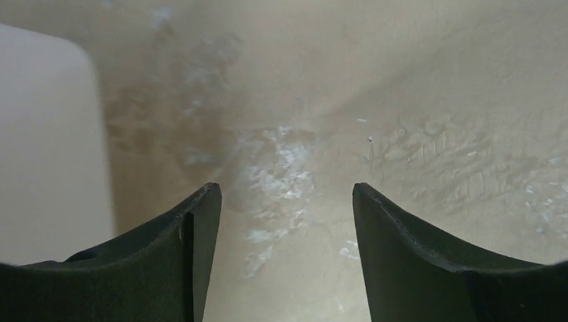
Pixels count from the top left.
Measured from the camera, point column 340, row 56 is 8.6 inches away.
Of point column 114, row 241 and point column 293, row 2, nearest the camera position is point column 114, row 241.
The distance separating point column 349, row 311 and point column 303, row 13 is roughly 7.8 inches.
